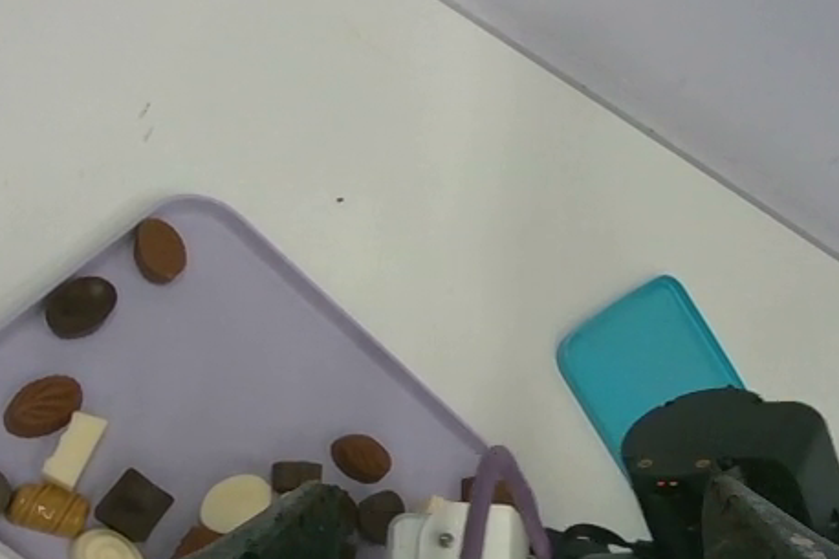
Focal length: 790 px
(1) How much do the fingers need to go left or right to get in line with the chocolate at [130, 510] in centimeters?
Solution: left 18.6
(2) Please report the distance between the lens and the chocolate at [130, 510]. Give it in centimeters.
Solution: 37.5
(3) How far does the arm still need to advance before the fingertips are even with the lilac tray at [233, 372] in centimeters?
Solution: 21.4
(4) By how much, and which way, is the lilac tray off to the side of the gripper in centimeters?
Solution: left 16.2
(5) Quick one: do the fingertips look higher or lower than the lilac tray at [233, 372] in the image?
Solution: lower
